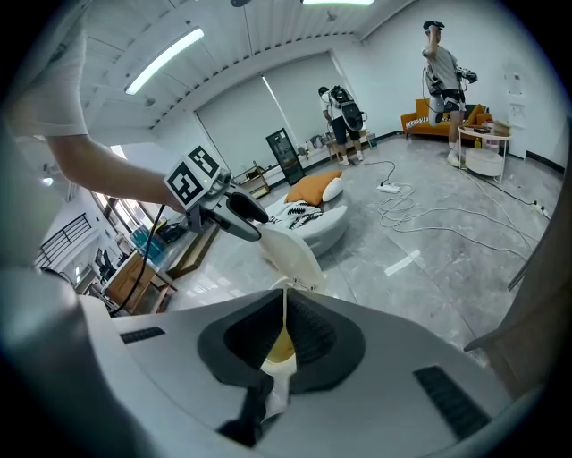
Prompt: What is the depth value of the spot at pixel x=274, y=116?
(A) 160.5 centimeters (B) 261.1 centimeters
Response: B

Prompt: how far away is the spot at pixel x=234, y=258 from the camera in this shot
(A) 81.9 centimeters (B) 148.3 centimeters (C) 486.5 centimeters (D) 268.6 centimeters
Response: B

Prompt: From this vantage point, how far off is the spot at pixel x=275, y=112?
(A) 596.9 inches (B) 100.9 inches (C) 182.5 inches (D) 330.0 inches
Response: B

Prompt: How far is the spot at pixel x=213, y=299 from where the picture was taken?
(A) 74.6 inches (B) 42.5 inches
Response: B

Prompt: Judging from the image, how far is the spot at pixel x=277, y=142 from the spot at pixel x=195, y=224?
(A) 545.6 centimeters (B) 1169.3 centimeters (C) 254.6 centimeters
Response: C

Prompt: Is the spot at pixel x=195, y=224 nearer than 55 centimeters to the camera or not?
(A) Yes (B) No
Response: A

